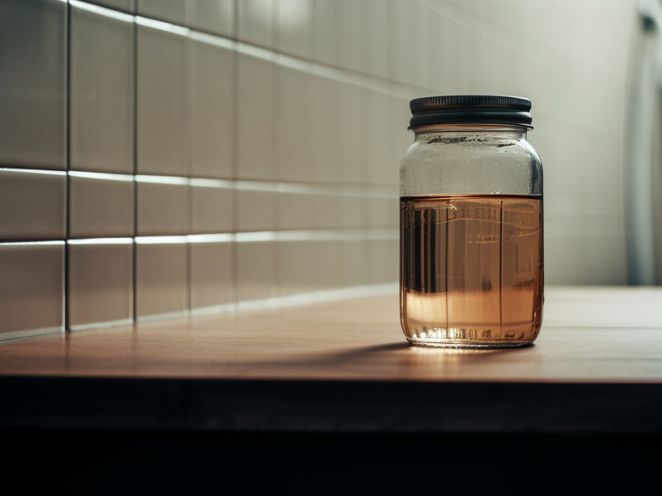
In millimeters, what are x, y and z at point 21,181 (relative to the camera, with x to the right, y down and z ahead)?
(-271, -58, 787)

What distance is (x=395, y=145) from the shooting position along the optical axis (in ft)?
4.94

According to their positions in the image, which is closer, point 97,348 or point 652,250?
point 97,348

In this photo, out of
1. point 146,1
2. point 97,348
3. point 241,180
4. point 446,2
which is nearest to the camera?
point 97,348

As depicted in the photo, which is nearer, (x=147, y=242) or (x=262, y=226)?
(x=147, y=242)

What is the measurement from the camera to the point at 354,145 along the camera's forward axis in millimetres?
1378

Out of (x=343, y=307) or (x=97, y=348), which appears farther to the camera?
(x=343, y=307)

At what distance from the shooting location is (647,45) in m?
2.74

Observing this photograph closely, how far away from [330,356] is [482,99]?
225 millimetres

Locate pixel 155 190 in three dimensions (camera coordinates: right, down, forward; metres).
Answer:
(-0.19, -0.06, 0.96)

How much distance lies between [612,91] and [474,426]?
2.32m

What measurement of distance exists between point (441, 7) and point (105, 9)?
895 millimetres

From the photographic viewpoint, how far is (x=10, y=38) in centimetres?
77

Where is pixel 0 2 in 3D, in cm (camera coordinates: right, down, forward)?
(-28, -21, 76)

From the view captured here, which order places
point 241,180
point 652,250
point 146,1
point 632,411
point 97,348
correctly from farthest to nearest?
point 652,250
point 241,180
point 146,1
point 97,348
point 632,411

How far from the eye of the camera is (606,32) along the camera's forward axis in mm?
2591

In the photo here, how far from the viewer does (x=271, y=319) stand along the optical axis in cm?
98

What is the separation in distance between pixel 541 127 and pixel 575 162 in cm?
28

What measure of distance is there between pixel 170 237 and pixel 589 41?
6.01 ft

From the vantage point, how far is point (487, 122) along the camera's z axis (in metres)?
0.68

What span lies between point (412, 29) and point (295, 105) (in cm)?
42

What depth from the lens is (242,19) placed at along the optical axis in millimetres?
1101

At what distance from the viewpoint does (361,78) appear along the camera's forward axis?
139 centimetres
